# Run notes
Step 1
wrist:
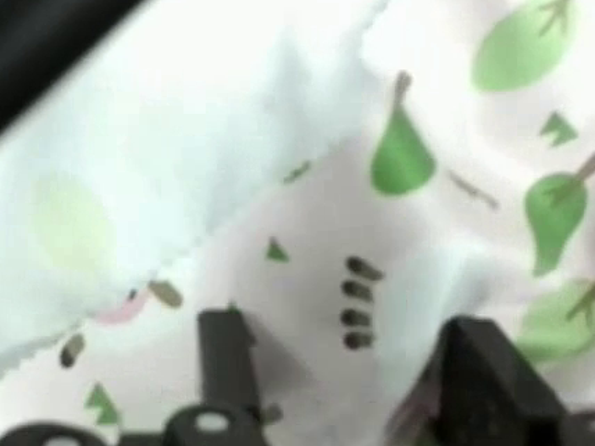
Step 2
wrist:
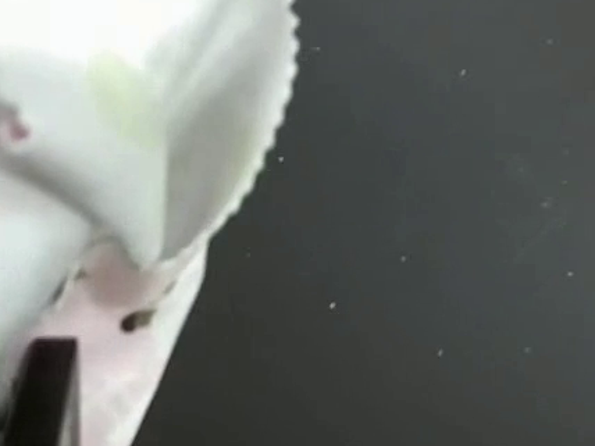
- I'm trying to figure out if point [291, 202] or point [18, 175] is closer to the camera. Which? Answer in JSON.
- {"value": "point [18, 175]"}
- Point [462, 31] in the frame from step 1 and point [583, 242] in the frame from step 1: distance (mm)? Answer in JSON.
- {"value_mm": 43}
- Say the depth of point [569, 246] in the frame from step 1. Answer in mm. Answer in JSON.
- {"value_mm": 175}
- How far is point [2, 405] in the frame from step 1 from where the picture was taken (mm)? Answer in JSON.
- {"value_mm": 176}
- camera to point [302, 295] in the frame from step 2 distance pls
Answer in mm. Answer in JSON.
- {"value_mm": 371}
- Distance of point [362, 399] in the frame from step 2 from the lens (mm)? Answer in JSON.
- {"value_mm": 383}
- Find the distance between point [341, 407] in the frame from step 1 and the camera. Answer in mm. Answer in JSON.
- {"value_mm": 172}
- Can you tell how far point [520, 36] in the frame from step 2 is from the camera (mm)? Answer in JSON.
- {"value_mm": 382}
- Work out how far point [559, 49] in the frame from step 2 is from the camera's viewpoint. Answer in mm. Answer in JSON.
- {"value_mm": 386}
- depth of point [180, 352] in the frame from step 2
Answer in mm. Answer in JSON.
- {"value_mm": 361}
